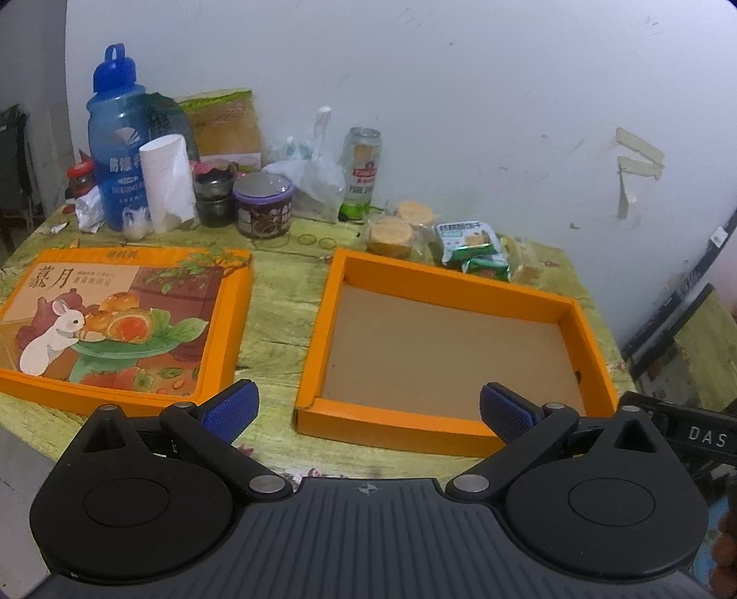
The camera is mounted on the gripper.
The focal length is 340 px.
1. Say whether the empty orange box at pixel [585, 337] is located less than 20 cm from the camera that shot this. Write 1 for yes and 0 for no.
0
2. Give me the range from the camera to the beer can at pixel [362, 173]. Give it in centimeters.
54.2 cm
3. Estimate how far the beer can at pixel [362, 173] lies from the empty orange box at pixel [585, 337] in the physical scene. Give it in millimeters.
428 mm
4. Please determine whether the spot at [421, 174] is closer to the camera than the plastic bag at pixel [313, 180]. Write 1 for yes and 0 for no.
0
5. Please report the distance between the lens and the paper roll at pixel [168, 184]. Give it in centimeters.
45.6 cm
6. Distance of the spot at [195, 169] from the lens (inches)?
20.1 in
